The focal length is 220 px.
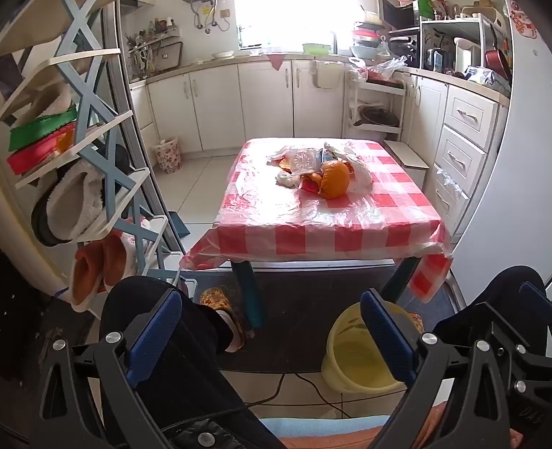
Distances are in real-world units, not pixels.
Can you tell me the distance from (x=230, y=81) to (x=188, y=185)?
80.8 centimetres

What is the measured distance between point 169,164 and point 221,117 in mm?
541

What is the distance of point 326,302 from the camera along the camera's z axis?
0.750 m

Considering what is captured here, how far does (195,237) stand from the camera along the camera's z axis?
103.9cm

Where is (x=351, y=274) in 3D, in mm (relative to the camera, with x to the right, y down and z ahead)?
(298, 197, 833)

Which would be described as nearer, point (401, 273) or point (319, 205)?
point (319, 205)

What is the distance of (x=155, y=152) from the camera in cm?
148.0

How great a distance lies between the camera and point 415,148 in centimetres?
112.9

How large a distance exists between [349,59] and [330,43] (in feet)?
2.009

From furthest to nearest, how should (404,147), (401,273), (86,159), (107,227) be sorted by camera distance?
(404,147) > (401,273) > (107,227) > (86,159)

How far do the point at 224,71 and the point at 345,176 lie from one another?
1.353 meters

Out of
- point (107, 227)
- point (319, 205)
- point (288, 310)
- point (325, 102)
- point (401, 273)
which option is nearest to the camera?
point (107, 227)

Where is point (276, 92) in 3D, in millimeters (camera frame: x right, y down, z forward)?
(7, -934, 1380)

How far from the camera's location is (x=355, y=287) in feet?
2.577

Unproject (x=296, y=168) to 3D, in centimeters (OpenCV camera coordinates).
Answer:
(4.8, -13.0, 50.4)

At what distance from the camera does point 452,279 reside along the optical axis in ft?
2.209

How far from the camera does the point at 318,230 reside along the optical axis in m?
0.407

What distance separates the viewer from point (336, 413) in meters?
0.448

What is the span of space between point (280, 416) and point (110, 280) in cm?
58.0

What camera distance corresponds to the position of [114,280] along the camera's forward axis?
1.323ft

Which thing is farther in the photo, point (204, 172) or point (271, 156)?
point (204, 172)

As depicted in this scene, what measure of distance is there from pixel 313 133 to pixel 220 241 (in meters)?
1.420

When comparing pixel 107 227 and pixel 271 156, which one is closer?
pixel 107 227
